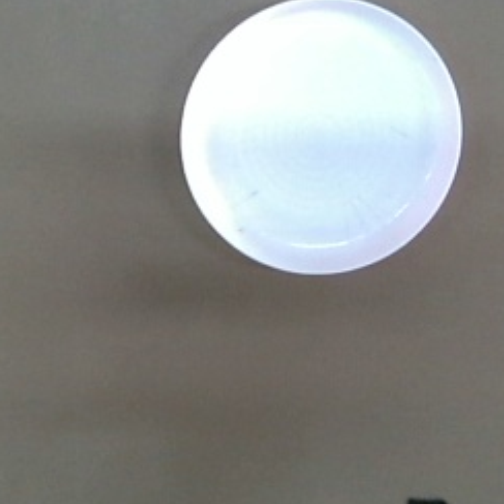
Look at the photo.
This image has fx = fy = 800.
Query: More than 9cm wide: is that true of the white plate at (323,129)? Write 1 for yes and 0 for no.
Result: 1
Query: How far does the white plate at (323,129) lie from the point of view of this shot? Roughly is fine.
Result: 54cm
